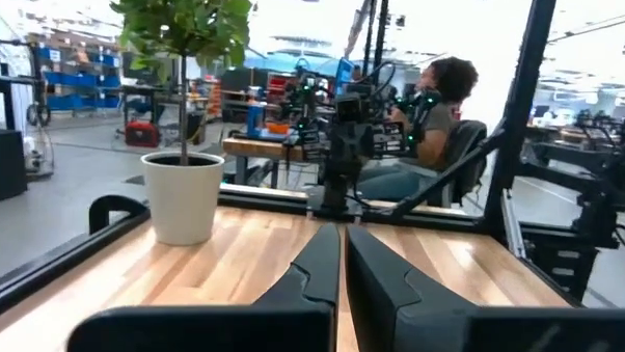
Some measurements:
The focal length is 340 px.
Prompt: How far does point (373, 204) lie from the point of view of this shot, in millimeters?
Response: 873 mm

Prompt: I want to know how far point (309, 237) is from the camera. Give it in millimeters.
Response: 666 mm

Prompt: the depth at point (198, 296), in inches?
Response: 17.4 in

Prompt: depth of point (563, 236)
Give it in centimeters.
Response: 75.1 cm

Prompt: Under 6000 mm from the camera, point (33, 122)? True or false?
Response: true

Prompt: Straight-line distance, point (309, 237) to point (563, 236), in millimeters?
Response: 587 mm

